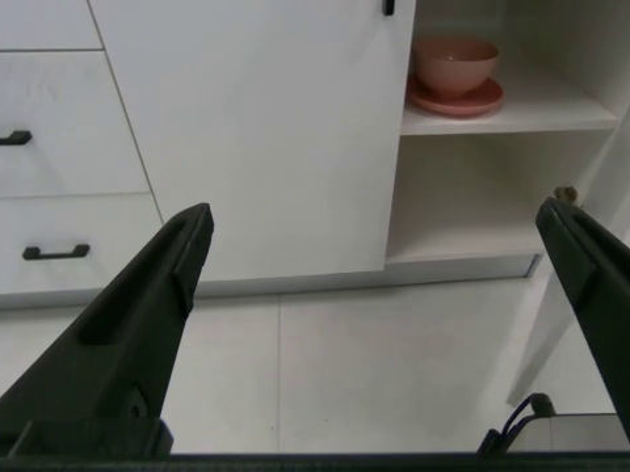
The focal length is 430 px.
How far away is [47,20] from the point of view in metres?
0.55

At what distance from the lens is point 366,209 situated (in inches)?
28.93

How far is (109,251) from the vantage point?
2.556 feet

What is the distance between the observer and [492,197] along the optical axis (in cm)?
97.0

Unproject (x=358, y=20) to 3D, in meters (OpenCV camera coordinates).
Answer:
(0.057, -0.272, 0.544)

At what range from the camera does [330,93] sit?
60.5 centimetres

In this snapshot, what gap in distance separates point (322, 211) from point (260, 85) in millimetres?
231

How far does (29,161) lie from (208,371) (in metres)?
0.45

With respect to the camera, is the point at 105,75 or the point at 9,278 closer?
the point at 105,75

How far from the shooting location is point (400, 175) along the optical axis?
3.360ft

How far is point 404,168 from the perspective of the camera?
103.8cm

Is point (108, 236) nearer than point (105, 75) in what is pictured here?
No

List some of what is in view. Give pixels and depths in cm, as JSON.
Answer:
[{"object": "bowl", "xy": [456, 64], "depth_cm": 67.7}]

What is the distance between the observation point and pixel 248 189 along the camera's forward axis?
0.70 metres

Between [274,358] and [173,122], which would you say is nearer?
[173,122]

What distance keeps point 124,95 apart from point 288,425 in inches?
22.62

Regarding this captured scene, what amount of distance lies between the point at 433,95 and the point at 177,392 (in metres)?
0.69

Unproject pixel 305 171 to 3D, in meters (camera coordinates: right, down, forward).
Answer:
(-0.013, -0.101, 0.684)
